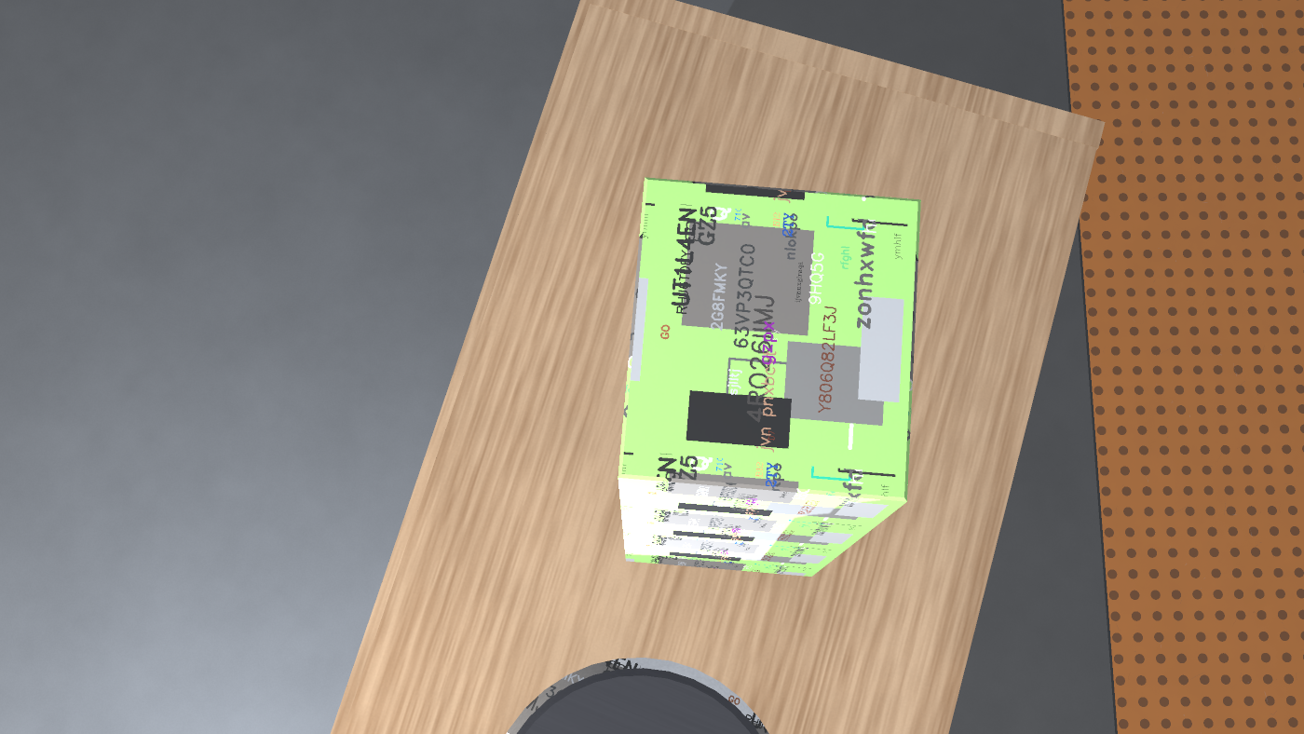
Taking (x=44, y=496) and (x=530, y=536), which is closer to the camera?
(x=530, y=536)

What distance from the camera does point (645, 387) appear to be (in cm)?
35.2

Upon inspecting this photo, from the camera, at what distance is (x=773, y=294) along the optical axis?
35.7 cm

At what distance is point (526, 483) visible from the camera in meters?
0.55

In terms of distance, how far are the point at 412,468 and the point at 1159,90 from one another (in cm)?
135.4

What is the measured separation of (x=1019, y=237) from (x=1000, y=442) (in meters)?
0.08

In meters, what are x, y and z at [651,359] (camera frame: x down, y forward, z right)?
(-0.002, 0.353, 0.000)

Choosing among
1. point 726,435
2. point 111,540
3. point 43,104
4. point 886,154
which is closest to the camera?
point 726,435

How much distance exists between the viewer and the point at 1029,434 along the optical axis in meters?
0.88

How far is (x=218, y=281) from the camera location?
35.41 inches

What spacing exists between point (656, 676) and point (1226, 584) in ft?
5.03

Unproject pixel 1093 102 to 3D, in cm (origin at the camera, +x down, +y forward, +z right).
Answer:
(-33.0, 190.8, 55.1)

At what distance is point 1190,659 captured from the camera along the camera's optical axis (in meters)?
1.76

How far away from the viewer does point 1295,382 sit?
6.009 feet

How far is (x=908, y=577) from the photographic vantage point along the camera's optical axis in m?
0.54

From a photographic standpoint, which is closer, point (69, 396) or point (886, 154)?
point (886, 154)

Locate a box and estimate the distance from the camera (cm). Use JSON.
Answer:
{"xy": [767, 374], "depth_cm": 35.3}

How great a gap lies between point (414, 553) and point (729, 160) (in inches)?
7.33
